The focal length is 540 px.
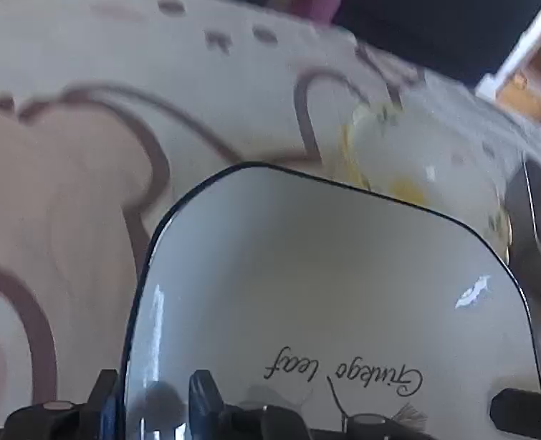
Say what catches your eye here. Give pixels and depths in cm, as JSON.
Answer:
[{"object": "worktop", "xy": [31, 137], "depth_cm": 29.9}]

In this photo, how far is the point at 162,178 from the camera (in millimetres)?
323

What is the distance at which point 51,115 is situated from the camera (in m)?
0.32

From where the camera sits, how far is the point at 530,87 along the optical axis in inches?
98.92

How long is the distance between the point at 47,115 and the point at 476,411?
0.29 meters

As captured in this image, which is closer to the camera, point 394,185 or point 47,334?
point 47,334

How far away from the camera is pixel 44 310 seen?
0.24m

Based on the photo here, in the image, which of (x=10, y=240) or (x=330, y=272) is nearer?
(x=330, y=272)

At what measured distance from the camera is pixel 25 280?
0.25m

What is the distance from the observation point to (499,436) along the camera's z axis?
8.03 inches

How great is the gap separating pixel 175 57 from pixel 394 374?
0.30 meters

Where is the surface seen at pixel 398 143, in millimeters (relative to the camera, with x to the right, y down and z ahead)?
(105, -62, 424)

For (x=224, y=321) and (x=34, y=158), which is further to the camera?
(x=34, y=158)

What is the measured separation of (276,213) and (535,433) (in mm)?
148

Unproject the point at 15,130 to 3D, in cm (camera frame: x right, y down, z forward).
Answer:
(-15.4, -5.8, 29.8)

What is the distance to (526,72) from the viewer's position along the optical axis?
2.57 m

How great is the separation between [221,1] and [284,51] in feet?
0.28

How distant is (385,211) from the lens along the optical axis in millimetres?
213
